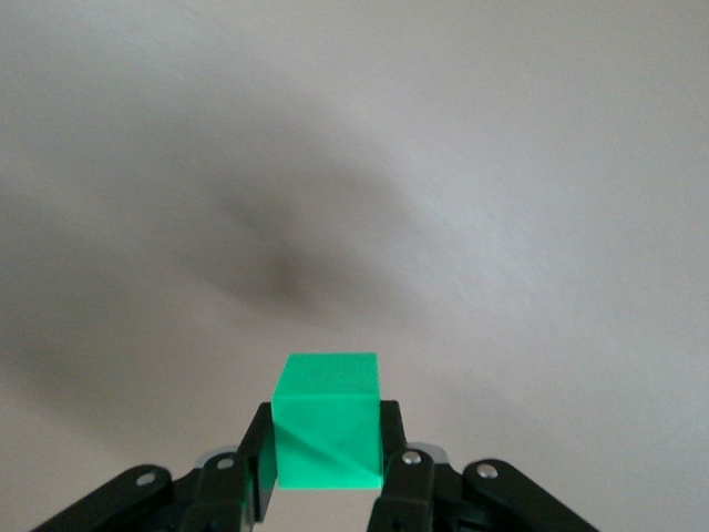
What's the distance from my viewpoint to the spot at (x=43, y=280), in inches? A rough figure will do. Approximately 11 inches.
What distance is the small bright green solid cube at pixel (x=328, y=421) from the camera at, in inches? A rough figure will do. Approximately 5 inches.
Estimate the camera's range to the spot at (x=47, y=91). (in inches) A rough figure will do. Approximately 11 inches.
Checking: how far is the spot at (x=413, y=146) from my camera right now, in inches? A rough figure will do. Approximately 10 inches.
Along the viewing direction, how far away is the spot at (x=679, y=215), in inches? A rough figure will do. Approximately 10 inches.
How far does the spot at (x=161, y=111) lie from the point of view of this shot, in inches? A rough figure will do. Approximately 10 inches.
